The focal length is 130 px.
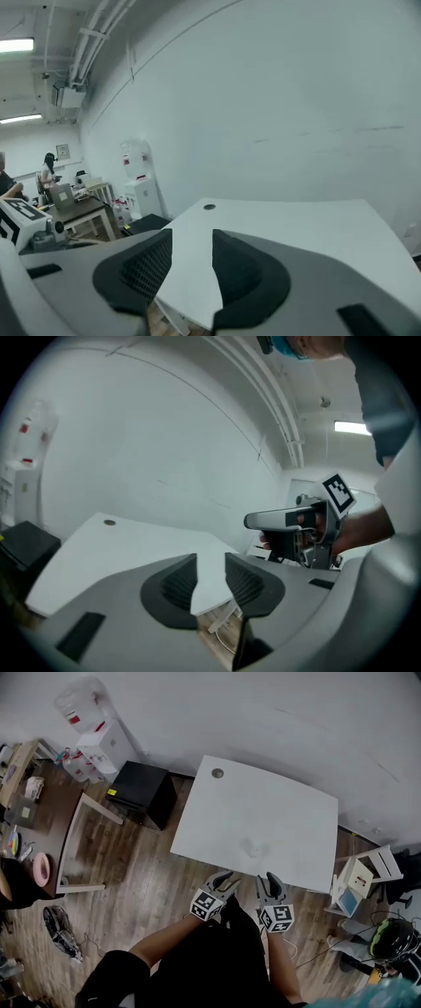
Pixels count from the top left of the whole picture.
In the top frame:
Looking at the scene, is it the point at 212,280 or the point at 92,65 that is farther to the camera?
the point at 92,65

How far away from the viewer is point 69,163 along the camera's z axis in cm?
301.0

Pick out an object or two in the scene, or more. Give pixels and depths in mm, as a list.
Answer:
- table (291, 227): 438 mm
- distant desk (82, 210): 777 mm

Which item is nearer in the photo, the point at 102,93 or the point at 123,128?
the point at 123,128

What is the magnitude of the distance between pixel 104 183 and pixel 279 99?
2.971 m

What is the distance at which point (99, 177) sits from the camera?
6.810 ft

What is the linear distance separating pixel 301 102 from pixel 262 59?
0.348 m

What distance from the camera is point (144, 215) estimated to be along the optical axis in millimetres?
1244

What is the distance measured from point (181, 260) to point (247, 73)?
1.018 meters

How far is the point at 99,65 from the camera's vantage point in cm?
161.3

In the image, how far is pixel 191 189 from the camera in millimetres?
1167

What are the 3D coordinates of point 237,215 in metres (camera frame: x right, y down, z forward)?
(0.125, 0.221, 0.592)

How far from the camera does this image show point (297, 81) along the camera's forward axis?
602 millimetres

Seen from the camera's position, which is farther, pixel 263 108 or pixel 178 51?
pixel 178 51

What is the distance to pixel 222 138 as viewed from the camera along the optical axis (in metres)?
0.916

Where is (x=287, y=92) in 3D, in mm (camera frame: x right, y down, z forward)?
(455, -429, 647)

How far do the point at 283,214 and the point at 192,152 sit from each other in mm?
787

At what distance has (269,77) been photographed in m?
0.668
